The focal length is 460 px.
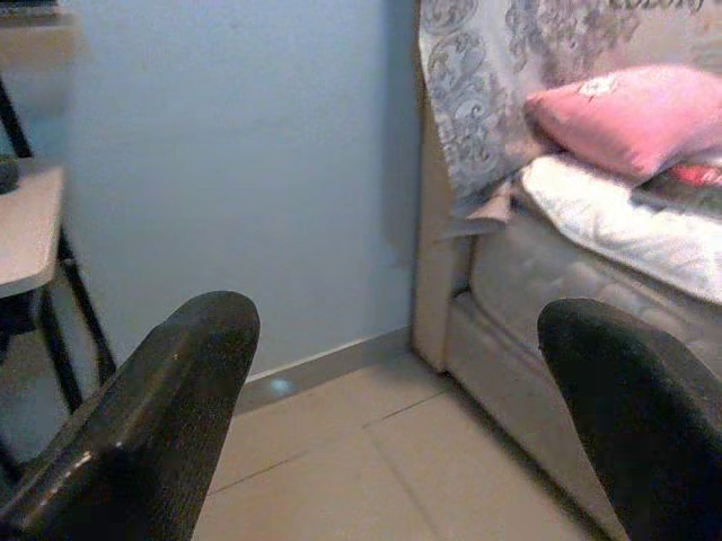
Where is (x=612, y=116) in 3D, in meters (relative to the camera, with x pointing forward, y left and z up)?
(0.738, -0.397, 0.246)

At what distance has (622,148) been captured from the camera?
72.2cm

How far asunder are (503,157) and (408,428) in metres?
0.630

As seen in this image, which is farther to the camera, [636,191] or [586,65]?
[586,65]

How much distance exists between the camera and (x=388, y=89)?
881mm

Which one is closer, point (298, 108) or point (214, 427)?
point (214, 427)

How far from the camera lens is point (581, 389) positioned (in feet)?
0.286

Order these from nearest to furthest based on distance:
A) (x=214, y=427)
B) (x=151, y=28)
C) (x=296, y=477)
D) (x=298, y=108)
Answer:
(x=214, y=427)
(x=151, y=28)
(x=298, y=108)
(x=296, y=477)

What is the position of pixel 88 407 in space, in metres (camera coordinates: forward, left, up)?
(0.061, 0.037, -0.018)

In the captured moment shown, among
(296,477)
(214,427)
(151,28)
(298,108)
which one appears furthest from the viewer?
(296,477)

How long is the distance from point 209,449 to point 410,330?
1.156 metres

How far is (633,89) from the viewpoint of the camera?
2.508ft

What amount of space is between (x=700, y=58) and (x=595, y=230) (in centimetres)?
63.5

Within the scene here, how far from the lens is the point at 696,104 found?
29.78 inches

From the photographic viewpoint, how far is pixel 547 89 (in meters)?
0.858

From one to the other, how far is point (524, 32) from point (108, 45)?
666 mm

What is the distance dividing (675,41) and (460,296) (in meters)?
0.702

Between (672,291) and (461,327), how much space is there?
45.6 centimetres

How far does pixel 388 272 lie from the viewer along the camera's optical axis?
1.086 meters

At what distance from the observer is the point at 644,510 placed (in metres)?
0.071

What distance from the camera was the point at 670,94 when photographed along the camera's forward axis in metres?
0.758

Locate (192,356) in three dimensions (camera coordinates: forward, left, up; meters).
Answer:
(0.071, 0.027, -0.013)

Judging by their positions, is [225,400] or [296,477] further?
[296,477]
